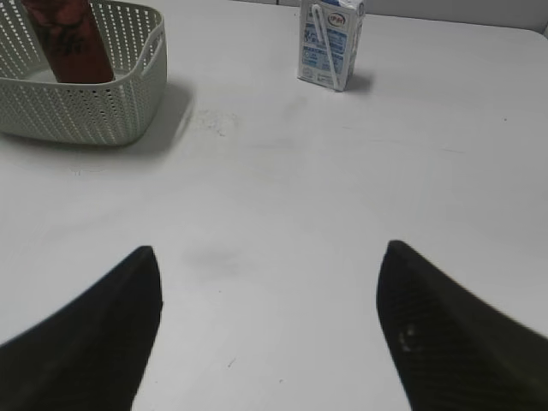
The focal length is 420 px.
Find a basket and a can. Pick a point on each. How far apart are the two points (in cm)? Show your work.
Basket: at (94, 106), depth ≈ 35.8 cm
Can: at (74, 42), depth ≈ 38.7 cm
Difference in the image plane ≈ 7.1 cm
Depth difference = 38.7 − 35.8 = 2.9 cm
Distance = √(difference in the image plane² + depth difference²) = √(7.1² + 2.9²) = 7.7 cm
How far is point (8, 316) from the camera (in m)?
0.32
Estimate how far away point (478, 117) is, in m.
0.47
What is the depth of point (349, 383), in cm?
29.2
